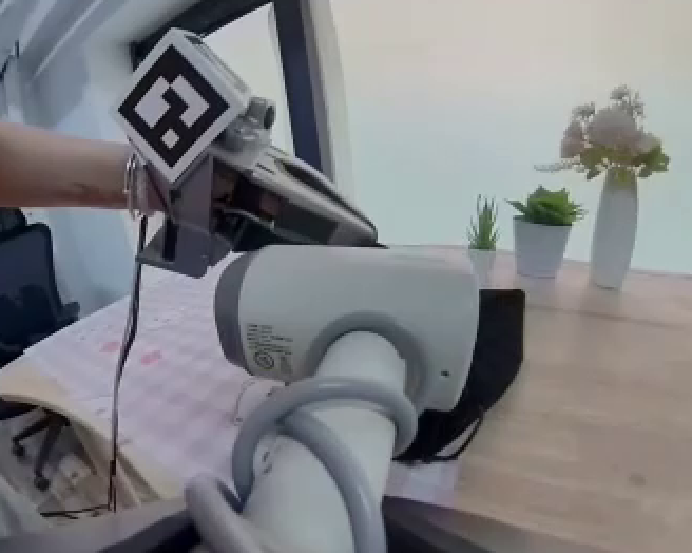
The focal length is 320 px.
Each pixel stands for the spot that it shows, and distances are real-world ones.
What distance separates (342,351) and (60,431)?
1.849m

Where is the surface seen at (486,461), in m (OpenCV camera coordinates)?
(0.110, 0.133, 0.208)

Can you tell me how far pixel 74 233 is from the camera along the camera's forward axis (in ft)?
5.393

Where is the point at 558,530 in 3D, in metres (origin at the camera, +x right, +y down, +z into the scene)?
(0.143, 0.152, 0.147)

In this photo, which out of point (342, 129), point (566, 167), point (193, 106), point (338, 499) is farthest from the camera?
point (342, 129)

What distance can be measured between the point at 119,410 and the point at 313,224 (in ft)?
0.963

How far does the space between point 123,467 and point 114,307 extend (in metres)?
0.499

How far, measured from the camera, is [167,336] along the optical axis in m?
0.437

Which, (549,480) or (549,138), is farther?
(549,138)

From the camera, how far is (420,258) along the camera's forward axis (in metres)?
0.127

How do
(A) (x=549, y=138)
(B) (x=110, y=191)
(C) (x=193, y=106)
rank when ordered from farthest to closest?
(A) (x=549, y=138) → (B) (x=110, y=191) → (C) (x=193, y=106)

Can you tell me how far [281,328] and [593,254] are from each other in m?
0.630

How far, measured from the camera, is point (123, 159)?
0.692 feet

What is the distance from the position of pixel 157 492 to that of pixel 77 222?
83.95 inches

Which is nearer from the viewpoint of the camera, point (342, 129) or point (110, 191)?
point (110, 191)

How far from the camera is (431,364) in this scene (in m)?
0.114

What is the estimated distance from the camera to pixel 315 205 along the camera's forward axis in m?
0.212

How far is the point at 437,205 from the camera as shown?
1.161 meters

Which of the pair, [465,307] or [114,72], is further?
[114,72]

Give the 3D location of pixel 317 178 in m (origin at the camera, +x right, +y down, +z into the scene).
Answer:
(-0.022, -0.079, 0.257)

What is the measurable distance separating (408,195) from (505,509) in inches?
44.35

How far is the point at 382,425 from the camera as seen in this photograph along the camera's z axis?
8.8 centimetres

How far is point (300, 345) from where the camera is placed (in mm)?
115
